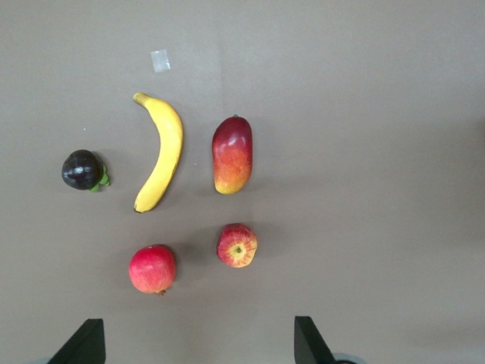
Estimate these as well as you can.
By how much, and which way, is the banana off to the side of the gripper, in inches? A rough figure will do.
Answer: Left: 3 inches
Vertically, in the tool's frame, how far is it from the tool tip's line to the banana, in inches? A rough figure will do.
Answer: Up: 6 inches
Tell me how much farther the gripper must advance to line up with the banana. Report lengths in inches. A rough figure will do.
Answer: Roughly 13 inches
